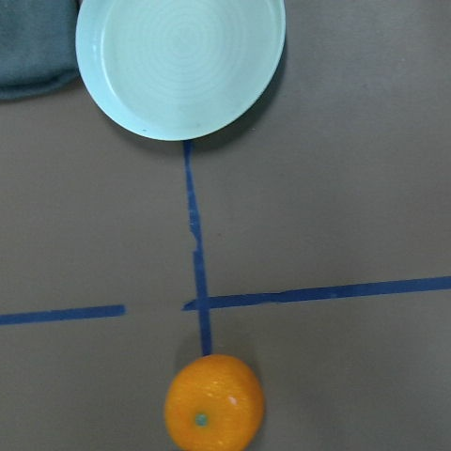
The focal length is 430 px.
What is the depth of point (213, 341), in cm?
36.8
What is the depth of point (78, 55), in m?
0.375
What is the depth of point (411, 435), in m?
0.339
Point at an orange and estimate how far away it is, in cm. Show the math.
Location: (215, 399)
Edges: (165, 402), (263, 402)
Size in the image = 263 − 165 = 98 px
Physical size ≈ 7.3 cm
Distance = focal length × physical size / size in the image = 430 × 7.3 / 98 = 32.0 cm
